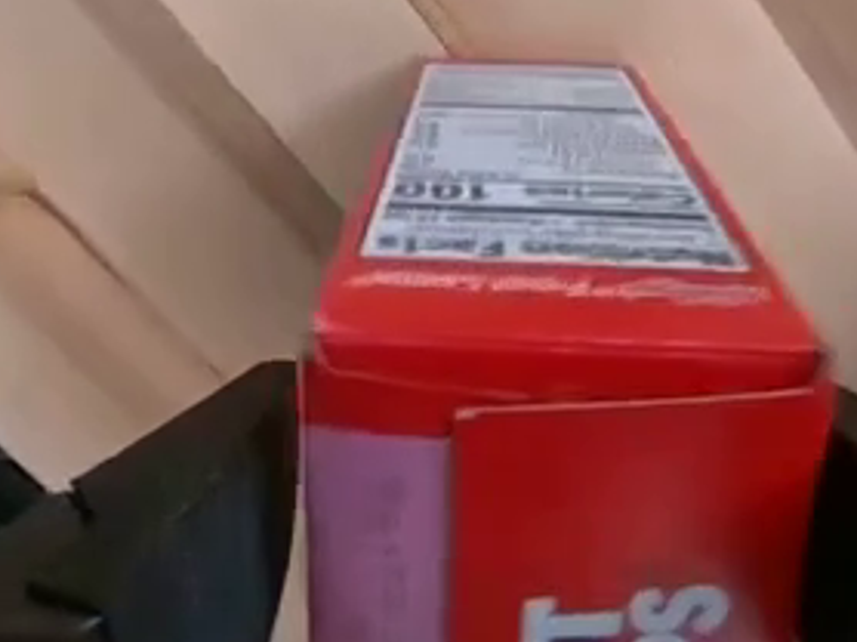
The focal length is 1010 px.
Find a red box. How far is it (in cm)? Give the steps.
Position in the image: (565, 384)
Edge pixels: (306, 421), (830, 421)
Size in pixels = 830 - 306 = 524 px
Actual size ≈ 4.2 cm
Depth = focal length · actual size / size in pixels = 1010 · 4.2 / 524 = 8.1 cm
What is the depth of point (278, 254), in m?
0.209
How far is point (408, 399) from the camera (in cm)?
8.1
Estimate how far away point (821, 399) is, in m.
0.080
